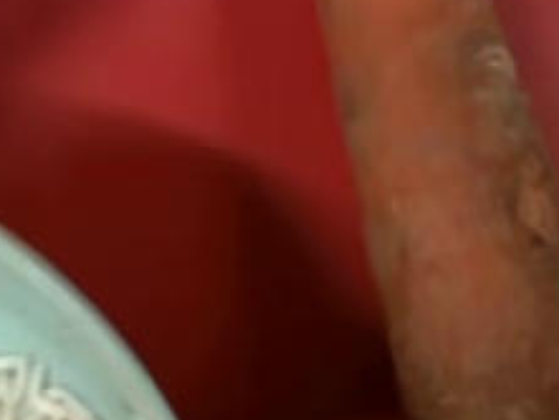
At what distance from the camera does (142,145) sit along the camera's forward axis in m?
0.117

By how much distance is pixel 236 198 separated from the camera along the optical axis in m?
0.118

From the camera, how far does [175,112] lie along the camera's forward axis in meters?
0.117

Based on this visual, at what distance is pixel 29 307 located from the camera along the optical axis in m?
0.103

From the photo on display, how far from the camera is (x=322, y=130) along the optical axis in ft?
0.391

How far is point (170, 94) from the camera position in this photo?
0.117m

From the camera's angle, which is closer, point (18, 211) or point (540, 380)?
point (540, 380)

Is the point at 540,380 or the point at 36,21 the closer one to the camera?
the point at 540,380

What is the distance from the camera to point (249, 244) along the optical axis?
0.118 m

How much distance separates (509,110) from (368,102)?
0.017 meters

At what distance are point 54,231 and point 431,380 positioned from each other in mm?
56

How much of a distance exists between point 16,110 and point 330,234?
1.88 inches

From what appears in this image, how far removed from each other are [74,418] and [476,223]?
0.056 meters

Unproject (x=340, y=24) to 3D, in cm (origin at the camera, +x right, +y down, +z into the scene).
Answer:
(0.7, -2.3, 10.4)

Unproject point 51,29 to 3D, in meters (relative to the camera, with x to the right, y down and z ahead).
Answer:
(-0.032, -0.025, 0.116)

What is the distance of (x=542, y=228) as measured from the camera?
0.099 meters

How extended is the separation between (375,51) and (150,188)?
0.122 feet

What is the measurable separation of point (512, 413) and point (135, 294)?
0.053 metres

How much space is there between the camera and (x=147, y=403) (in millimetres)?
94

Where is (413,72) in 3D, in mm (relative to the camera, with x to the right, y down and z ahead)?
(16, -16, 100)
